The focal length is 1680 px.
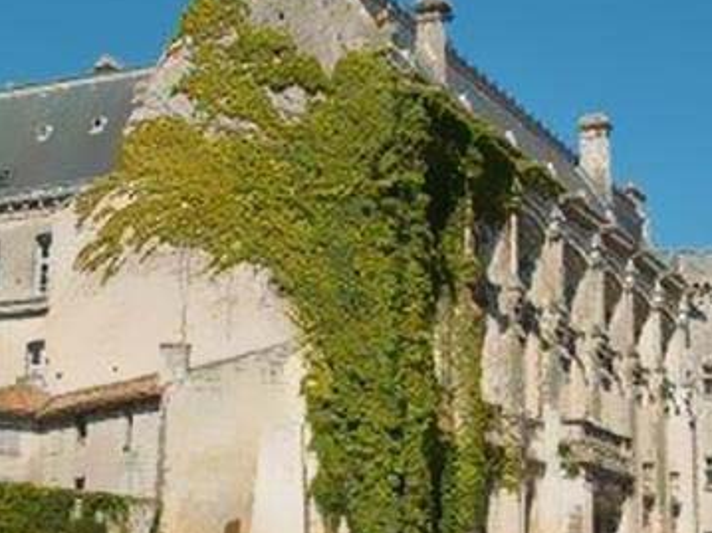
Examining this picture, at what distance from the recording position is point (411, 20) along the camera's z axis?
52.5 m

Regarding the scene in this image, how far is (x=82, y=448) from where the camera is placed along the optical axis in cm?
4513

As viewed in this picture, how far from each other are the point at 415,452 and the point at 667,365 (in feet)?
87.2

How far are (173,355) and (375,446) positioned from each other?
570cm

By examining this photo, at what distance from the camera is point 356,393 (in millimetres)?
41750

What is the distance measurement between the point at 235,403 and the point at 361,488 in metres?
3.88

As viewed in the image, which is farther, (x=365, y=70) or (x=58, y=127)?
(x=58, y=127)

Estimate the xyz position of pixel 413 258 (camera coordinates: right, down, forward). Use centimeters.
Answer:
(152, -21, 4417)

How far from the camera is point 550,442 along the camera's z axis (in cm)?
4999

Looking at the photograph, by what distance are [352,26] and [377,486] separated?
13139 mm

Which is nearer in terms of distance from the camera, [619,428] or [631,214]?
[619,428]

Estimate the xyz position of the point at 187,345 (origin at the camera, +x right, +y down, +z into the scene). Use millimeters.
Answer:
(-4284, 2017, 43272)

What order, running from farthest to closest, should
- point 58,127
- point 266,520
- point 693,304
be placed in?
point 693,304 → point 58,127 → point 266,520

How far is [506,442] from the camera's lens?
47368 mm

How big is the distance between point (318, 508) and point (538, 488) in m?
10.2

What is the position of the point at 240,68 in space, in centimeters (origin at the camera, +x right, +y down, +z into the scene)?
(-322, -557, 4729)

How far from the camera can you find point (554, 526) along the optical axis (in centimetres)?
4900

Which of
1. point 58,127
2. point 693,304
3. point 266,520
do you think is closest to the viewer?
point 266,520

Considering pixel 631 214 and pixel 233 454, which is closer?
pixel 233 454

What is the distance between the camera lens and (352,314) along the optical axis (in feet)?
140

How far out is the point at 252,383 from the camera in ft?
138

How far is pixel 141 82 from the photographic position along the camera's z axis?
5125 centimetres

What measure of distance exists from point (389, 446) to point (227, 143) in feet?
33.6
